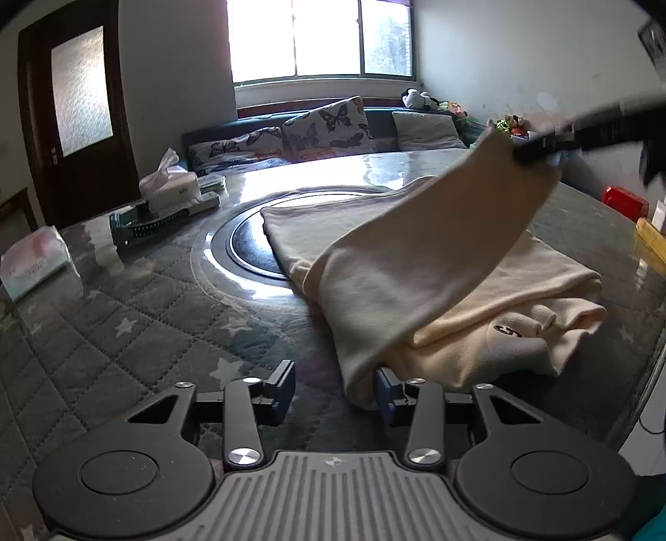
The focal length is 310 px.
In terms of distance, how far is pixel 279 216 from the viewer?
1.240 feet

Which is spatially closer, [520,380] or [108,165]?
[520,380]

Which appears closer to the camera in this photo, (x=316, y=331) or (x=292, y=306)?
(x=316, y=331)

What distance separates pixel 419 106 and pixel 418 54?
1120 mm

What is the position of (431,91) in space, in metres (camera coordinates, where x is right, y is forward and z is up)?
(1.038, 2.686, 2.167)

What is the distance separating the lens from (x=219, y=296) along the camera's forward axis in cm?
25.2

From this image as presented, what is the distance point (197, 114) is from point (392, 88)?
2.037 metres

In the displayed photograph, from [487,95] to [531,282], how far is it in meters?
2.811

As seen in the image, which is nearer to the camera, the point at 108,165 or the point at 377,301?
the point at 377,301

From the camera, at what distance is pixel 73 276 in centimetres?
30.2

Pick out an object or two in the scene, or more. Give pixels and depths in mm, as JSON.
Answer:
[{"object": "tabletop", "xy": [124, 300], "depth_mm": 253}]

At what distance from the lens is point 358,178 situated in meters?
0.520

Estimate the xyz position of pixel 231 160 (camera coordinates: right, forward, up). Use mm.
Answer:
(-632, 1687, 814)

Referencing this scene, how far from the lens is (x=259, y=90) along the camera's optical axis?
220.7 centimetres

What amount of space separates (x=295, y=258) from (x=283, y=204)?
0.179 metres

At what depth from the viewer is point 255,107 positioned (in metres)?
2.007

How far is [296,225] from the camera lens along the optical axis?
357mm

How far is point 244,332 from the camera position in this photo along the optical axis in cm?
21.4
